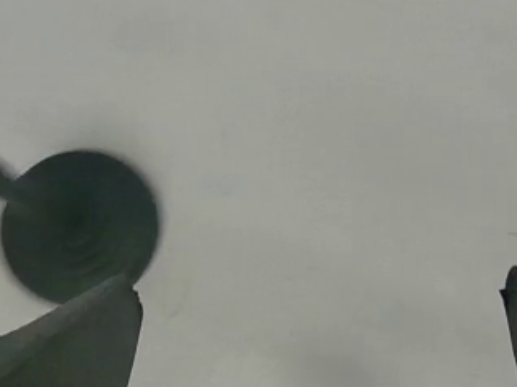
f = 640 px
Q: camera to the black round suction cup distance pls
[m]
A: Roughly 0.43 meters.
